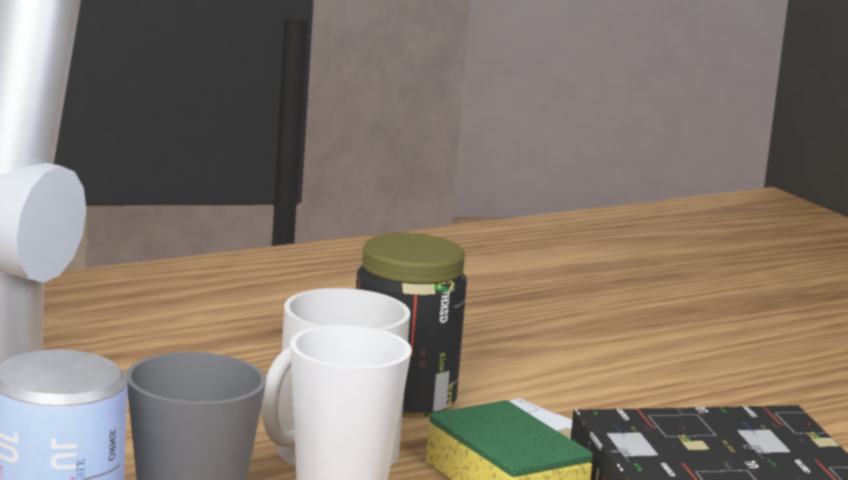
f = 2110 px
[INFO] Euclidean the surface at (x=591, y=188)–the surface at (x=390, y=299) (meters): 3.36
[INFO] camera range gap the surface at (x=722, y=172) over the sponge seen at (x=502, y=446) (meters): 3.46
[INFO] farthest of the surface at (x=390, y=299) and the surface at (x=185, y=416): surface at (x=390, y=299)
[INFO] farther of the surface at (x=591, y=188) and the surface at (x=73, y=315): surface at (x=591, y=188)
